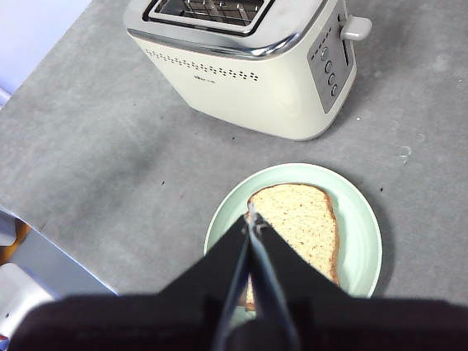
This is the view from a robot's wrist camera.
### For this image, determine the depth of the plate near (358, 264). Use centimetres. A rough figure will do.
~39 centimetres

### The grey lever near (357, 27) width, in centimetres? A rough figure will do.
~3 centimetres

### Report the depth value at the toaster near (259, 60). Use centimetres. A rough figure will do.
~36 centimetres

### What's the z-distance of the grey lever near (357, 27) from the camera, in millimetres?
~396 millimetres

